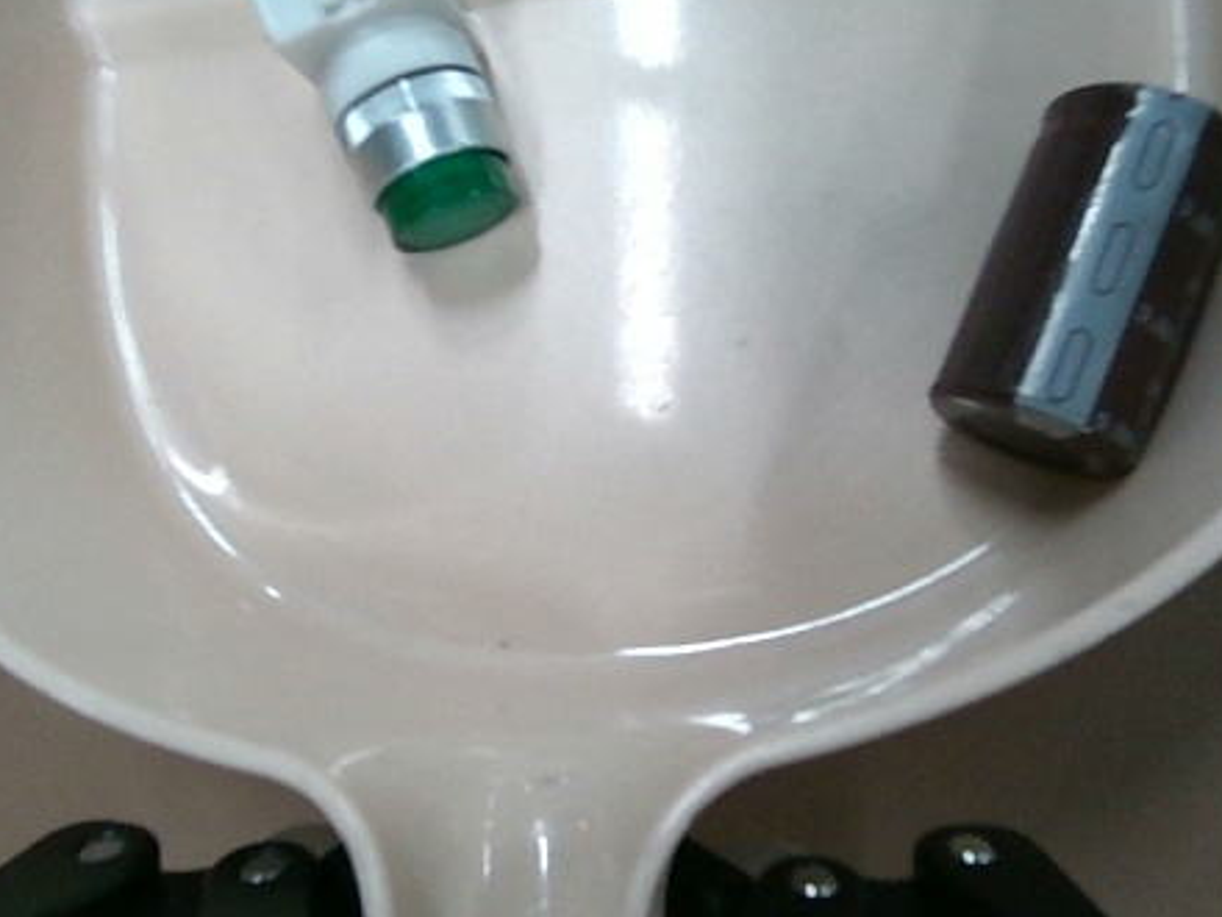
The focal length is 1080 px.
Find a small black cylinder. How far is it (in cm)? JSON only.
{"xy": [1070, 345], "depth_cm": 16.0}
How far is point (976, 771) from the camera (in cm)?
17.5
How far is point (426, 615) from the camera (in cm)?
18.6
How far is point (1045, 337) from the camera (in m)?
0.161
